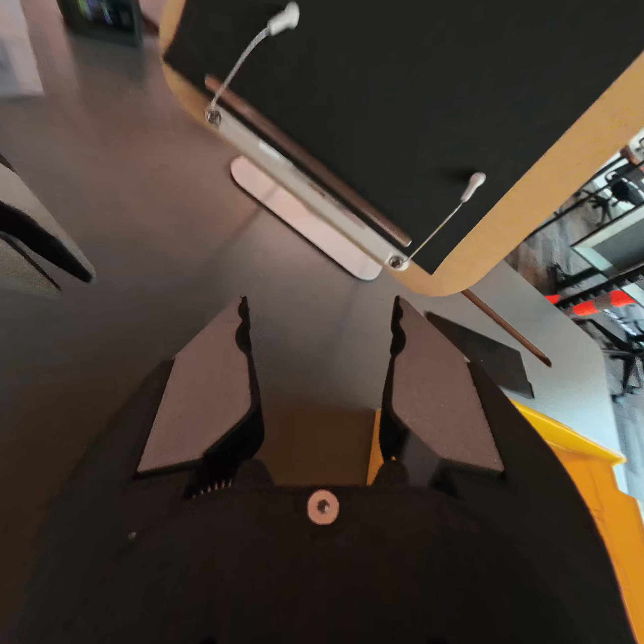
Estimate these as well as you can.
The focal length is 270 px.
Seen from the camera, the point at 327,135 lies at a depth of 22.4cm.
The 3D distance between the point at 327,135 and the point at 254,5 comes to 9.9cm.
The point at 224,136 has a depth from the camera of 22.0cm.
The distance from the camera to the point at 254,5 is 19.9cm.
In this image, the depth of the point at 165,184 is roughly 28.1cm.
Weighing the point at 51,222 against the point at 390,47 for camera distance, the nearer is the point at 51,222.
